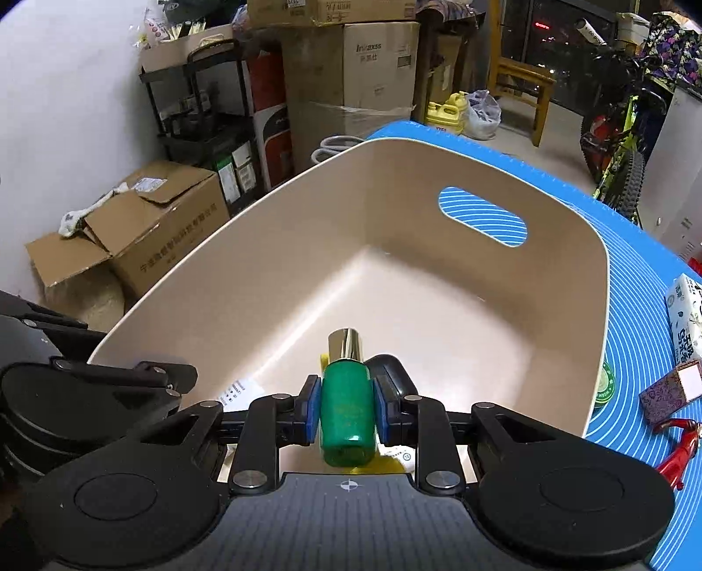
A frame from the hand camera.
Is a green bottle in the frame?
yes
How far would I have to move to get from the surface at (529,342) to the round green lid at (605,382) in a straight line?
8.4 centimetres
